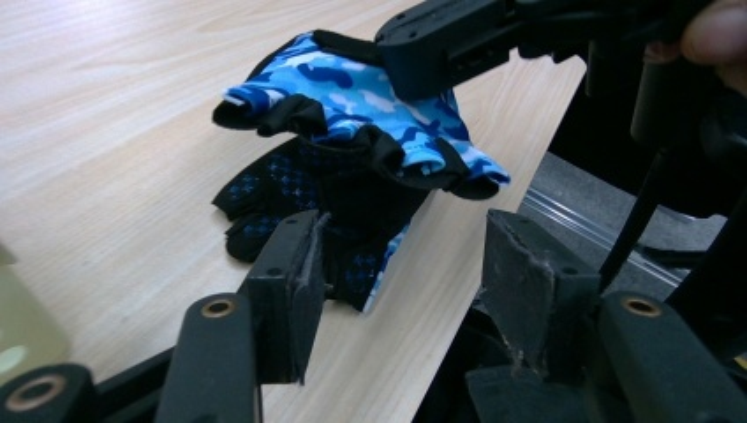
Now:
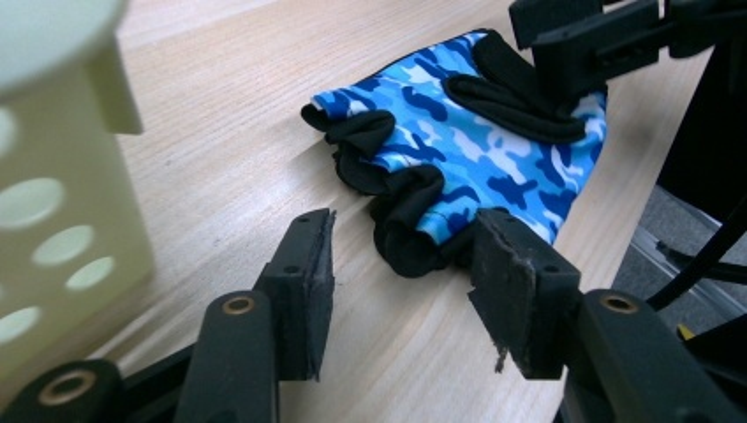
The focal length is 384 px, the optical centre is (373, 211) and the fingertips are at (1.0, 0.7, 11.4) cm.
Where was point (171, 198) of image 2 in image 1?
[87, 290]
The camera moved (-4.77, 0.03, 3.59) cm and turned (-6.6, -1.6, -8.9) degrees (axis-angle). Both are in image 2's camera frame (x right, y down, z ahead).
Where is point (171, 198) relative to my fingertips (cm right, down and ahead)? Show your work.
Same point in image 1: (87, 290)
Lens distortion: small
Corrected for the turn = (87, 290) rotated by (6.6, 1.6, 8.9) degrees = (101, 201)
Shift in x = 101 - 171 = -70 px
Pixels from centre = 101 - 373 = -272 px
Depth = (focal length * move right - pixels from centre * move ahead) / shift = (384 * (-4.77) - (-272) * 3.59) / (-70) = (-1831.68 - (-976.48)) / (-70) = -855.2 / (-70) = 12.2 cm
Right of the camera = (x - centre x) * depth / focal length = (171 - 373) * 12.2 / 384 = -6.4 cm
Down from the camera = (y - centre y) * depth / focal length = (198 - 211) * 12.2 / 384 = -0.4 cm
Offset = (right, down, depth) - fingertips = (-6.4, -0.4, 12.2) - (1.0, 0.7, 11.4) = (-7.4, -1.1, 0.8) cm
Is that point where the fingertips would close? no
